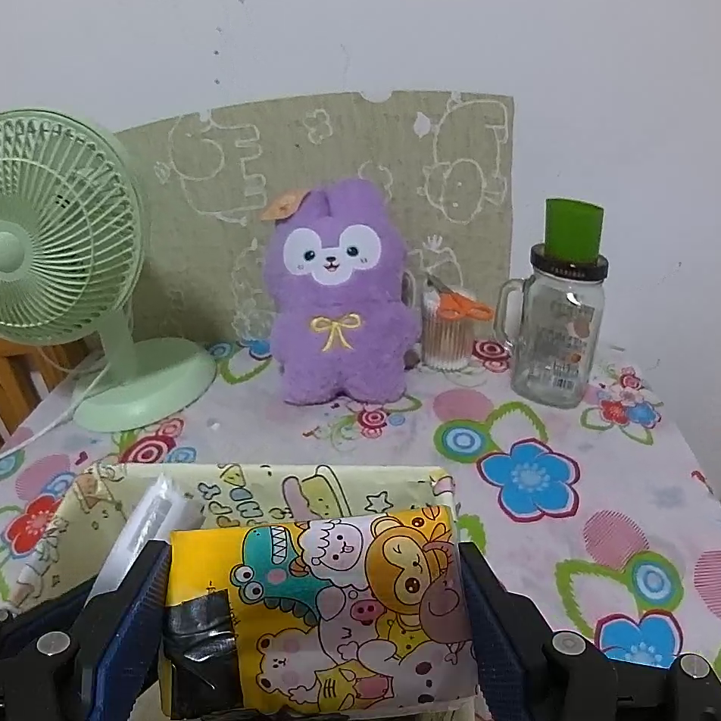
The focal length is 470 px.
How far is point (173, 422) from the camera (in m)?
0.444
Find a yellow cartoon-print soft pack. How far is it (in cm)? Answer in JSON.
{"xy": [346, 613], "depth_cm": 10.1}
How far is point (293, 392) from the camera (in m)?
0.434
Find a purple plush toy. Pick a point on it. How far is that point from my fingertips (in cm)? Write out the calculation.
Where the fingertips would meet: at (315, 557), depth ≈ 12.9 cm
Purple plush toy: at (334, 260), depth ≈ 39.9 cm
Ahead = object depth - fingertip depth = 39.9 - 12.9 = 27.0 cm
Right of the fingertips ≈ 1.9 cm
Down from the fingertips ≈ -18.7 cm
Straight-line distance = sqrt(ahead^2 + right^2 + down^2) = sqrt(27.0^2 + 1.9^2 + (-18.7)^2) = 32.9 cm
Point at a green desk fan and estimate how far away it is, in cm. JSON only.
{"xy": [35, 216], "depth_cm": 27.5}
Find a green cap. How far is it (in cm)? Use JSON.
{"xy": [573, 223], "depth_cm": 30.7}
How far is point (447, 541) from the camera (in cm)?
10.9
